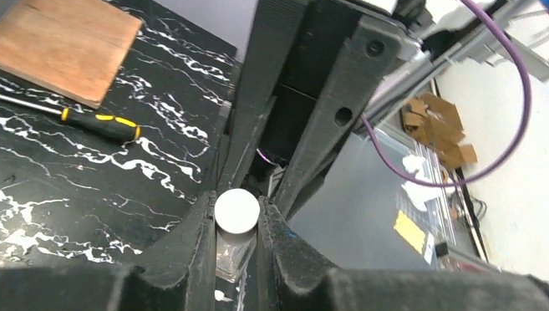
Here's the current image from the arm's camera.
As for pixel x=364, y=145 and the yellow-handled screwdriver at x=95, y=124, the farther away is pixel x=364, y=145.
From the camera's viewpoint, the farther of the cap at x=237, y=209 and pixel x=147, y=86 is pixel x=147, y=86.
The direct distance between the yellow-handled screwdriver at x=95, y=124 and the cap at x=237, y=209 works out to 430 mm.
Measured from the camera, pixel x=475, y=114 is 2909 mm away.
